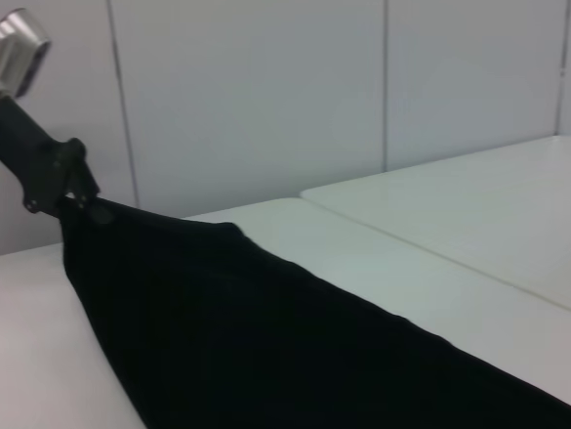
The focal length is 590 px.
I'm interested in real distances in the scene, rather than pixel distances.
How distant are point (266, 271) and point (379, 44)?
489 mm

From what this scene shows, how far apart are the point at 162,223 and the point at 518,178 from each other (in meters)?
0.52

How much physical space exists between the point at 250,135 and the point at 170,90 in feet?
0.43

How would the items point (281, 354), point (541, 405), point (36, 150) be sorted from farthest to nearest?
point (36, 150) → point (281, 354) → point (541, 405)

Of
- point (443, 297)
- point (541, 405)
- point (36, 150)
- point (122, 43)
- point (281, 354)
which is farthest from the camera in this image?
point (122, 43)

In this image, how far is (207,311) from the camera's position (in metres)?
0.49

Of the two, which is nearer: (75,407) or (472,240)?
(75,407)

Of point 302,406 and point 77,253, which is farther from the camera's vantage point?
point 77,253

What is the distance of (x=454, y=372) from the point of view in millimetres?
399

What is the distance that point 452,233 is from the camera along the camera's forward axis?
0.66 metres

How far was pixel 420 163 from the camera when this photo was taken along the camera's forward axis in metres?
1.01

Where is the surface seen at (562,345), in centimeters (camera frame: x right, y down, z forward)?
(20.0, 9.4, 42.7)

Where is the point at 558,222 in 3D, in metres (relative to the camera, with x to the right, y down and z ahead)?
(0.312, 0.009, 0.674)

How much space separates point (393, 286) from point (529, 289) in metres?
0.12

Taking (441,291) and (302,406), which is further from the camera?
(441,291)

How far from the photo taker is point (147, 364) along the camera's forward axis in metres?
0.43

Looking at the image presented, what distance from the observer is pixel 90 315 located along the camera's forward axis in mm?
530

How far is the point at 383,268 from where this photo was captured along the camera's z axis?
0.58 meters

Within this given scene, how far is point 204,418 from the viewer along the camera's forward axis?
0.37 meters

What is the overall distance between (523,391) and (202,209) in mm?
572

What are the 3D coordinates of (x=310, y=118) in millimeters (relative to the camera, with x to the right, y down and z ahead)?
(39, -146, 896)

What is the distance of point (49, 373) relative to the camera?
44.7cm

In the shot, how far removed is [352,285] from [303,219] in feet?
0.71
